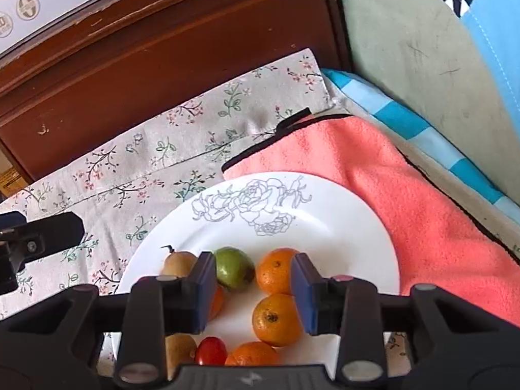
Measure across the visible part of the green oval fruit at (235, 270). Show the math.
True span ≈ 2.8 cm
Edges: (233, 247), (237, 290)
Span in pixels = √((237 − 233)² + (290 − 247)²) = 43 px
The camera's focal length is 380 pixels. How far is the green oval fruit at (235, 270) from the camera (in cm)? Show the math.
Depth = focal length × true span / span in pixels = 380 × 2.8 / 43 = 24.7 cm
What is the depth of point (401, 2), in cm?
29.4
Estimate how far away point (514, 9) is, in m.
0.17
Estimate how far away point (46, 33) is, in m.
0.35
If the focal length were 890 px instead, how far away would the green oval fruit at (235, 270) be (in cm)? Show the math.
Depth = focal length × true span / span in pixels = 890 × 2.8 / 43 = 58.0 cm
